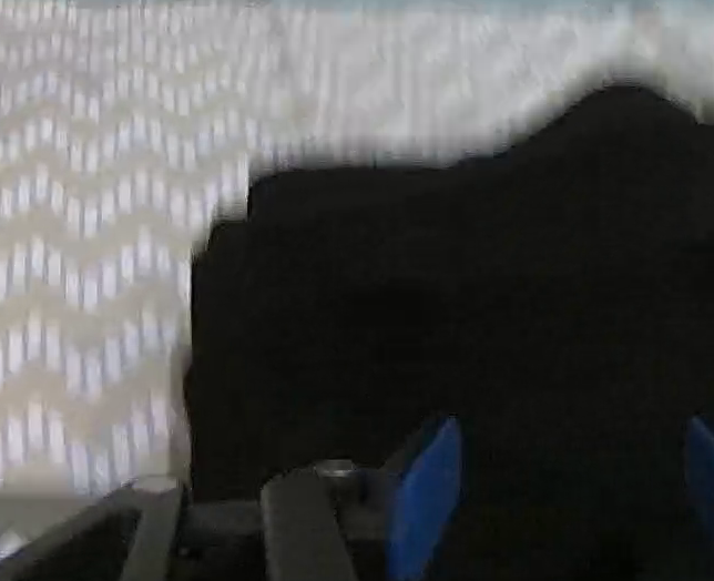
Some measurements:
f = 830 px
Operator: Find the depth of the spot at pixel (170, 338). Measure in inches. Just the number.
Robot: 10.2
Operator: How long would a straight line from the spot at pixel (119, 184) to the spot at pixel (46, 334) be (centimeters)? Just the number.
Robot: 7.1
